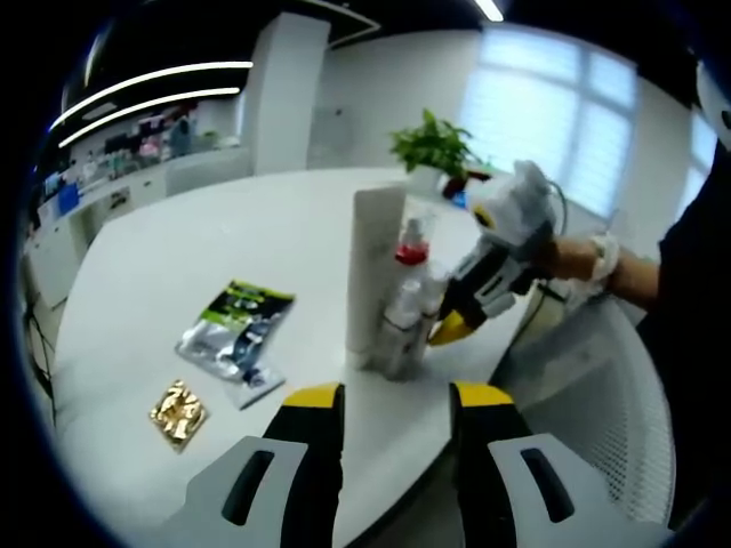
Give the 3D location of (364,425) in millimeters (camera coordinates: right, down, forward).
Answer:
(-23, 135, 198)

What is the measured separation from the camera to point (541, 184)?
0.528ft

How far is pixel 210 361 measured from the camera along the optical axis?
20.6 cm

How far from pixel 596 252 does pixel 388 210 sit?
0.698 ft

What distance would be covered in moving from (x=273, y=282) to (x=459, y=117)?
240.6 cm

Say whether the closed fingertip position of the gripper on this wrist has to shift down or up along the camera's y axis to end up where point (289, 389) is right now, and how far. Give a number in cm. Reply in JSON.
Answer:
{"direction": "down", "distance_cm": 5.9}

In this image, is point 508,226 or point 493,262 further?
point 493,262

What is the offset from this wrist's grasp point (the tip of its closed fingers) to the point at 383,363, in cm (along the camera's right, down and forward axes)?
(-0.4, 3.5, 11.8)

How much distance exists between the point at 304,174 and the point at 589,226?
2.274 meters

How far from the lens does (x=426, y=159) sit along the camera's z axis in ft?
2.861

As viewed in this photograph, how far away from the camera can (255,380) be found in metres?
0.206

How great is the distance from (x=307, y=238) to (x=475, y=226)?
0.541m

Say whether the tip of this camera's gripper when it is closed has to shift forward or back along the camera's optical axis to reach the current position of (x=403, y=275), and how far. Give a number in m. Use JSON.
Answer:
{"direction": "forward", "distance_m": 0.094}

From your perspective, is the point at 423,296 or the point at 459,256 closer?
the point at 423,296

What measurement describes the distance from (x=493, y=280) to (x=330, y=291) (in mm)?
232

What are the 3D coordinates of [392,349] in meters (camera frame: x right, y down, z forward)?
(0.003, 0.064, 0.222)

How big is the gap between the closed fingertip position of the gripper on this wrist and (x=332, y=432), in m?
0.057

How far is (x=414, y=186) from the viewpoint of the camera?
1009 millimetres

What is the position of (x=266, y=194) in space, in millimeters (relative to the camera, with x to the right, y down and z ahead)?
(-414, -292, 707)

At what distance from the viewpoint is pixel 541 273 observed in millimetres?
203

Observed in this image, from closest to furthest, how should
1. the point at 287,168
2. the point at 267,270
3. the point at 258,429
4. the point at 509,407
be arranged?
the point at 509,407
the point at 258,429
the point at 267,270
the point at 287,168

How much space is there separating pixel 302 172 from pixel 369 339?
1.108 metres

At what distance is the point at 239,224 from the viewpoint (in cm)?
49.8

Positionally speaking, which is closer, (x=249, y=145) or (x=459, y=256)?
(x=459, y=256)

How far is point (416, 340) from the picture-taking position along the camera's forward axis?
8.75 inches

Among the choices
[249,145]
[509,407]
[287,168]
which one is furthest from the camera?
[287,168]

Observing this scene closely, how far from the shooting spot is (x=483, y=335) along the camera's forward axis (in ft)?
1.080
